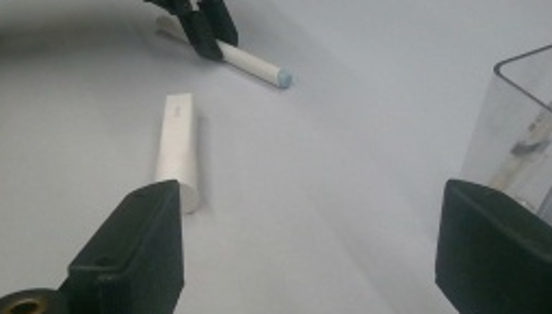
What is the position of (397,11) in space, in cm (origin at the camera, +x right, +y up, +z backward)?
(10.7, 12.8, -42.9)

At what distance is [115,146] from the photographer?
0.305m

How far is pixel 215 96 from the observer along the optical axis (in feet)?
1.124

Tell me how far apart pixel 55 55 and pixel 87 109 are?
0.285 ft

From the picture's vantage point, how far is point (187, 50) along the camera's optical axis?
38.8 cm

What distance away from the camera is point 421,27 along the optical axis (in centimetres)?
40.9

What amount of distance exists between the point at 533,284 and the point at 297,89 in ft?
0.936

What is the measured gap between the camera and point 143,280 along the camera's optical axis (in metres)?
0.072

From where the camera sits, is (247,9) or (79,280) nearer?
(79,280)

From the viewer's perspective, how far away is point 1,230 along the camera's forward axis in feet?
0.838

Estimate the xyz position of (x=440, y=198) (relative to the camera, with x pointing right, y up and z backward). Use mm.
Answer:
(93, -24, -269)

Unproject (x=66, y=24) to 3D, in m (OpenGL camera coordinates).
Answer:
(-0.189, 0.118, -0.423)

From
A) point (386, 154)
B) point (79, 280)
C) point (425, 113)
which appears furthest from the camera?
point (425, 113)

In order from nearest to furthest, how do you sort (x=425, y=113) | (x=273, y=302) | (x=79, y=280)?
(x=79, y=280) → (x=273, y=302) → (x=425, y=113)

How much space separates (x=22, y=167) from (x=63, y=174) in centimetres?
2.9

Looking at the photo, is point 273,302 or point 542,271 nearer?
point 542,271

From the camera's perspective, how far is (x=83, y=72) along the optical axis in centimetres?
36.8

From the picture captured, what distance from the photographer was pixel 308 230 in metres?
0.254

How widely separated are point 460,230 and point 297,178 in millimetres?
192

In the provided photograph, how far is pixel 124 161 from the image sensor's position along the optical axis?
295 millimetres

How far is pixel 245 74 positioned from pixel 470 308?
0.296 meters

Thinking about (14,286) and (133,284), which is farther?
(14,286)
